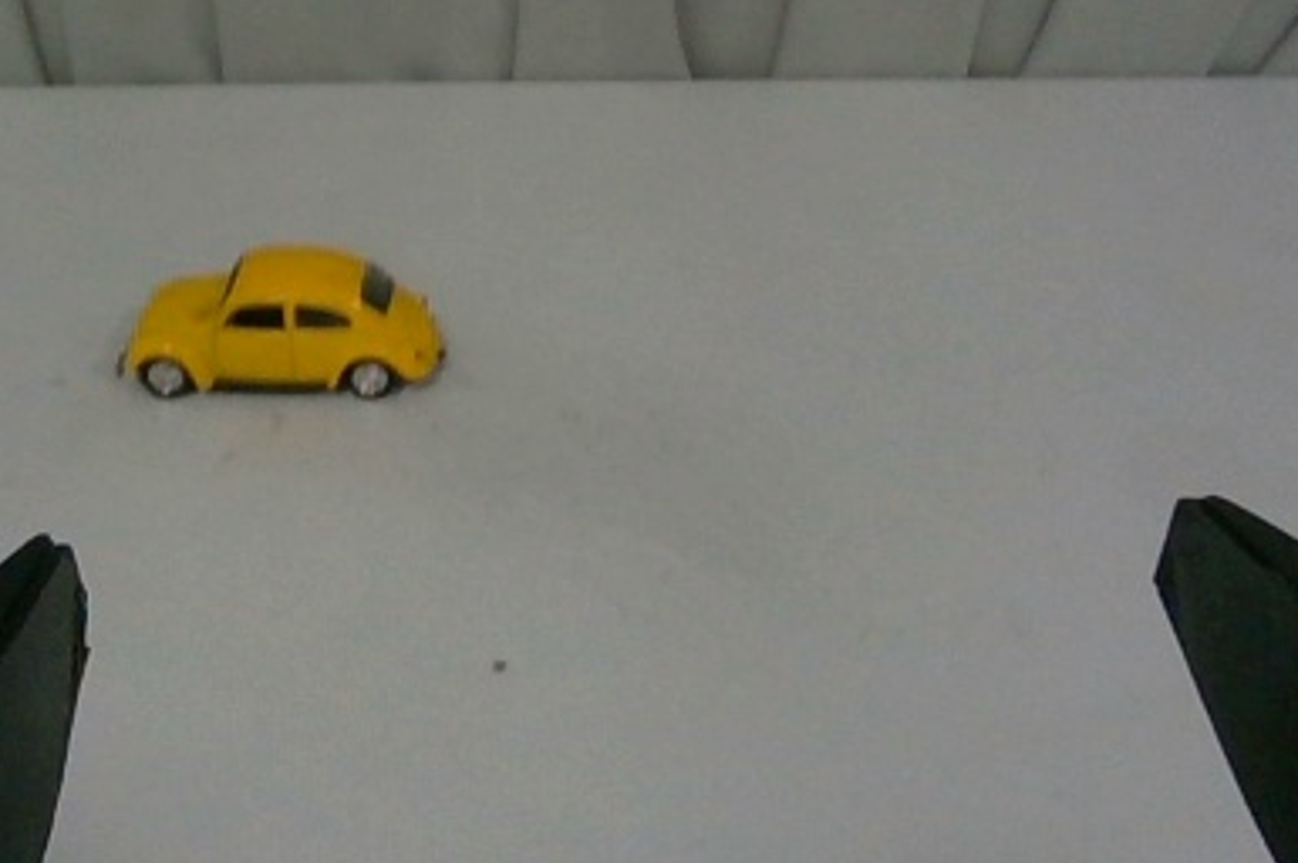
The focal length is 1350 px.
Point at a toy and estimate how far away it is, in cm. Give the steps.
Pixel: (308, 315)
Endpoints: (140, 320), (437, 325)
Size in the image = sqrt((437 - 140)**2 + (325 - 320)**2) = 297 px
Physical size ~ 10.8 cm
Depth = focal length * physical size / size in the image = 1350 * 10.8 / 297 = 49.1 cm
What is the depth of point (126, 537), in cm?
45.0
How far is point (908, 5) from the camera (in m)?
0.644
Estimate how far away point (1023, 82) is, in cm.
70.7
